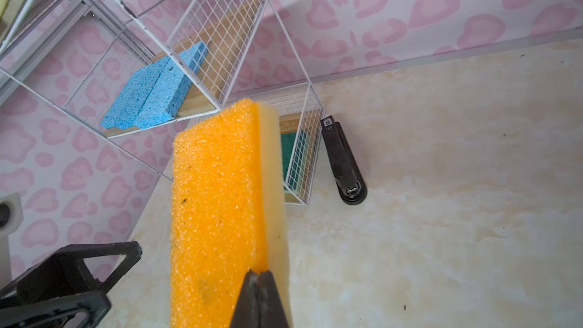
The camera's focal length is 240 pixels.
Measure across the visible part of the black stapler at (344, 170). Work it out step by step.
True size ≈ 15.2 cm
Opposite edges: (324, 118), (358, 204)
Size in pixels = sqrt((358 - 324)^2 + (204 - 118)^2) = 92 px
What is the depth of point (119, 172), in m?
0.731
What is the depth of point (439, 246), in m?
0.295
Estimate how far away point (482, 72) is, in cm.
37.0
